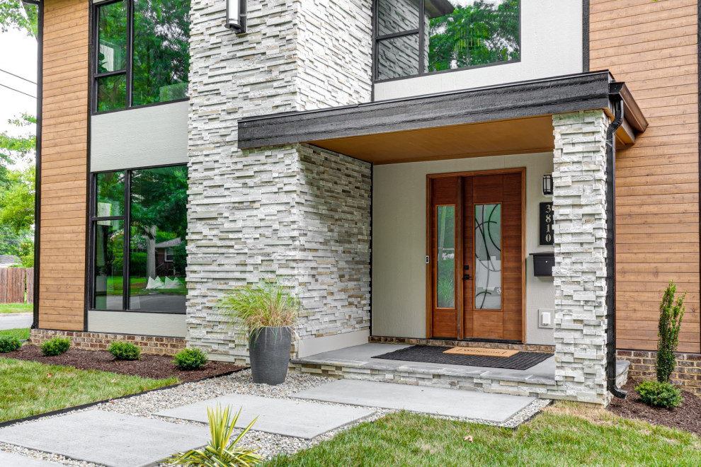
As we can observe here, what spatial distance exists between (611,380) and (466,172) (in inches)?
128

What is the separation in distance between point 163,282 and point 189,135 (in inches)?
84.6

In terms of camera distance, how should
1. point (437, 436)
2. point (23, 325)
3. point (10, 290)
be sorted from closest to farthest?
point (437, 436) → point (23, 325) → point (10, 290)

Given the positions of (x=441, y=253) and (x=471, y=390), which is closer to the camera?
(x=471, y=390)

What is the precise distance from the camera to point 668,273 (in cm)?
636

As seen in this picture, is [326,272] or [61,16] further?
[61,16]

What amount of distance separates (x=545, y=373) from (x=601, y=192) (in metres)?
1.77

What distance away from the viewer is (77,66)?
30.4 ft

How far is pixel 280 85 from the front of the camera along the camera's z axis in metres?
6.92

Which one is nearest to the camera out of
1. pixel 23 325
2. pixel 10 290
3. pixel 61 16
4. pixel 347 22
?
pixel 347 22

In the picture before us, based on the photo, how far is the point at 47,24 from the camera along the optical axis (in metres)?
9.63

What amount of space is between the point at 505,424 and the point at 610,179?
2.39 m

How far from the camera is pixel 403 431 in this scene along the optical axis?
4328 millimetres

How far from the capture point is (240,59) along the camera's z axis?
23.8 ft

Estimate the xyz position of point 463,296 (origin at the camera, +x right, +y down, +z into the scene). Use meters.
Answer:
(1.44, 0.81, 7.78)

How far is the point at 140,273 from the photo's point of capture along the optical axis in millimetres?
8555

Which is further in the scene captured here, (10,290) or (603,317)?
(10,290)

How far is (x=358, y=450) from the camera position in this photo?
12.8 ft

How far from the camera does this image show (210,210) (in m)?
7.25

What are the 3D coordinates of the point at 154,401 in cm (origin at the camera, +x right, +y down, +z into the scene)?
(-174, 149, 538)

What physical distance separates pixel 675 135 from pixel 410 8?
11.5ft

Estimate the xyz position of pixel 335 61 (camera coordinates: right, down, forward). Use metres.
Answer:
(-0.18, -2.10, 7.43)

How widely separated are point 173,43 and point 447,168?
4.27 m
